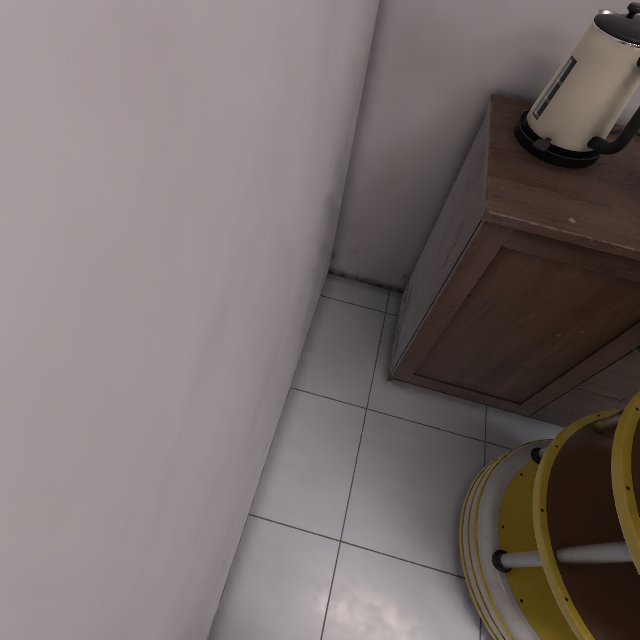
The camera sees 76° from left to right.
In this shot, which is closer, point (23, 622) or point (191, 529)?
point (23, 622)

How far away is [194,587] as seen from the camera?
612 millimetres

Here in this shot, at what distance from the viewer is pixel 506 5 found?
819 mm

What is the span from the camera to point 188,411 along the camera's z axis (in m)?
0.349

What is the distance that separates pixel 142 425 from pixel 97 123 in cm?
18.4

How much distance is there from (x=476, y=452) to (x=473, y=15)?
1.170m

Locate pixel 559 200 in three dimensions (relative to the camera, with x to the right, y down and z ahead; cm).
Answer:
(44.8, -22.4, 76.1)

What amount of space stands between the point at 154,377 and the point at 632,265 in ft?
2.798

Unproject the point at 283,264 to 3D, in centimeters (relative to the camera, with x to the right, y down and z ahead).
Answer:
(-5.4, -8.2, 60.4)

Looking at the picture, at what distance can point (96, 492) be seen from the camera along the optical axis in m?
0.227

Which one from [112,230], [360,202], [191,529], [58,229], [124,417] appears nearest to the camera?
[58,229]

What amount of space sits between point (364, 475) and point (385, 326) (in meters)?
0.549

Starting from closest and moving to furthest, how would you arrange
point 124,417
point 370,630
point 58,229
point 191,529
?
point 58,229 < point 124,417 < point 191,529 < point 370,630

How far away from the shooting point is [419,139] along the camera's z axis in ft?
3.581

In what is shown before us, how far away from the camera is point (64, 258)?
0.152 metres

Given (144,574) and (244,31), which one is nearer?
(244,31)

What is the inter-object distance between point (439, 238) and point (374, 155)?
0.989 feet

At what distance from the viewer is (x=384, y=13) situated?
883 millimetres

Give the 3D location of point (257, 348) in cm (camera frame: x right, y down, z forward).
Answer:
(-9.0, 4.1, 58.4)

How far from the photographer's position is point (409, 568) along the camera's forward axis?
1.115m

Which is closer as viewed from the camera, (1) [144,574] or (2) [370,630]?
(1) [144,574]

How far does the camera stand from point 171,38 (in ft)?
0.590

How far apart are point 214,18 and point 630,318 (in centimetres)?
98.7
